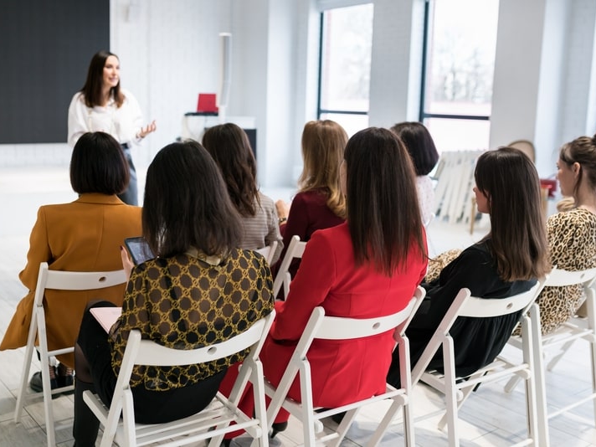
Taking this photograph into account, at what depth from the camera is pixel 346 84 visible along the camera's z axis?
31.1 ft

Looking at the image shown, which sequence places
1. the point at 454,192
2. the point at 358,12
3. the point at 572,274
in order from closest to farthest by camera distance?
the point at 572,274, the point at 454,192, the point at 358,12

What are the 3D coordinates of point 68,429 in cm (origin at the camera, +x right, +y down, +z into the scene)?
(-88, 79, 255)

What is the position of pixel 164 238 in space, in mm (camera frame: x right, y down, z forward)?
(-341, 40, 1697)

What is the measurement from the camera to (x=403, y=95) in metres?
8.18

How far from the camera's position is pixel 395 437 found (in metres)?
2.60

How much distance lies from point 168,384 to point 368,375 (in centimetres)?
62

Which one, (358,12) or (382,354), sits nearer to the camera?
(382,354)

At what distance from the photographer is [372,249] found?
1.83 meters

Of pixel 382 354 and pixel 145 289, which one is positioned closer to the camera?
pixel 145 289

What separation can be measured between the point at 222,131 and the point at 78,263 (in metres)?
0.73

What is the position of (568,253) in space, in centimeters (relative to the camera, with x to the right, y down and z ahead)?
(100, 11, 246)

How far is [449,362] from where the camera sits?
212 centimetres

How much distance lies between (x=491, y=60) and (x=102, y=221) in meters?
6.18

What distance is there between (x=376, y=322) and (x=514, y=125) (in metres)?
5.39

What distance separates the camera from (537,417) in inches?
99.9

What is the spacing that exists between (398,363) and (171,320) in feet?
3.12

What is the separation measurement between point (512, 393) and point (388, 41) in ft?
19.9

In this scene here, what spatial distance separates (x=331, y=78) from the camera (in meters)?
9.70

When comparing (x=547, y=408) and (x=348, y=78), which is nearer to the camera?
(x=547, y=408)

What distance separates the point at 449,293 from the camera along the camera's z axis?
2.16 m

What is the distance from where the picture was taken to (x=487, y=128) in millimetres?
7714

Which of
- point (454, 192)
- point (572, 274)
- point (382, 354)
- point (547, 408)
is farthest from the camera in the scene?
point (454, 192)
